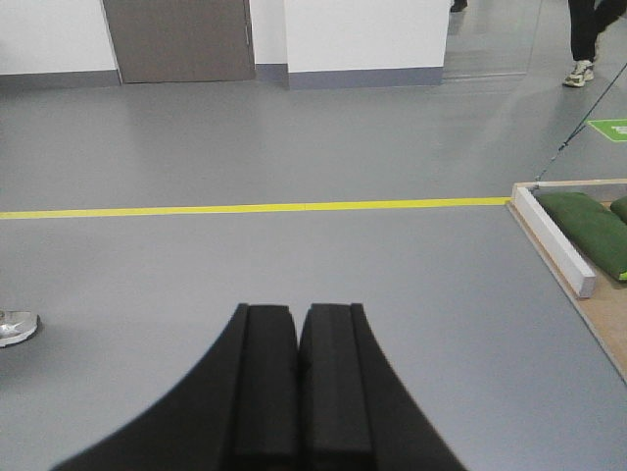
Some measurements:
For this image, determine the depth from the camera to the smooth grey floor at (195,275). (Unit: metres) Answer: 1.55 m
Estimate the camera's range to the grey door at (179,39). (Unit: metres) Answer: 3.20 m
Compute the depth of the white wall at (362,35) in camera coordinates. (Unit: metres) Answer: 2.90 m
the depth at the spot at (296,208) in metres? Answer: 1.86 m
